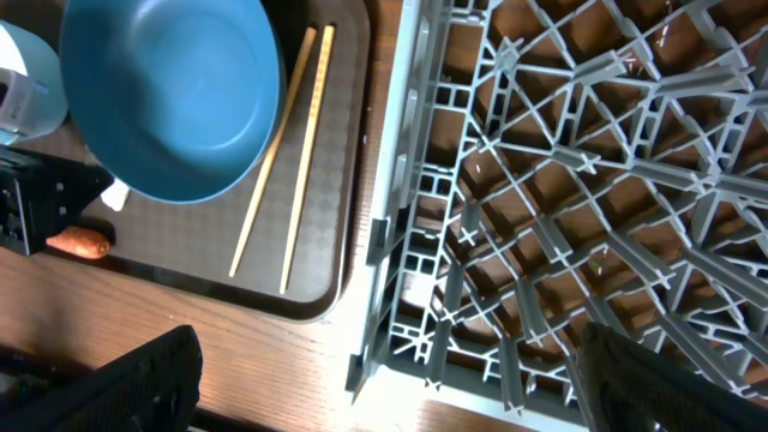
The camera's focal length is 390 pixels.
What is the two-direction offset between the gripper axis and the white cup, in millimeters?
Left: 309 mm, up: 57 mm.
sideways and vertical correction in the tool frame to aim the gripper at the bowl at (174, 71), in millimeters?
Left: 188 mm, up: 43 mm.
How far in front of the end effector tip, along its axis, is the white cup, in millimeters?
290 mm.
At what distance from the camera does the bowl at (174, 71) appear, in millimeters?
349 mm.
